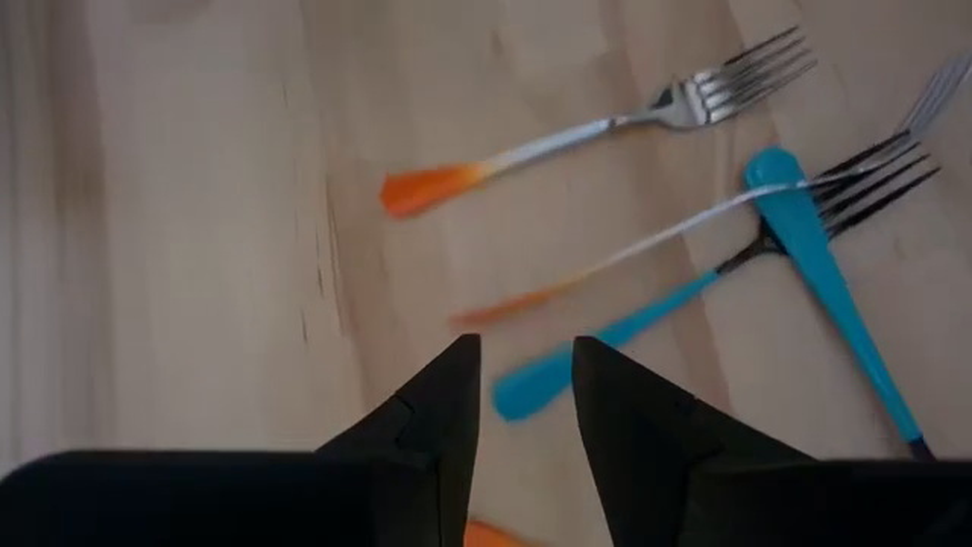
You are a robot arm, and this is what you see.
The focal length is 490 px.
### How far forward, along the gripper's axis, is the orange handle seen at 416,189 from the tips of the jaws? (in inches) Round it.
4 in.

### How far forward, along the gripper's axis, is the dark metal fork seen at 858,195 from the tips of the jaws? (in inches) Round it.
4 in.

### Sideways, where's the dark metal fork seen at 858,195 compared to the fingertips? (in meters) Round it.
0.13 m to the right.

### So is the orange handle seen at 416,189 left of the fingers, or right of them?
Left.

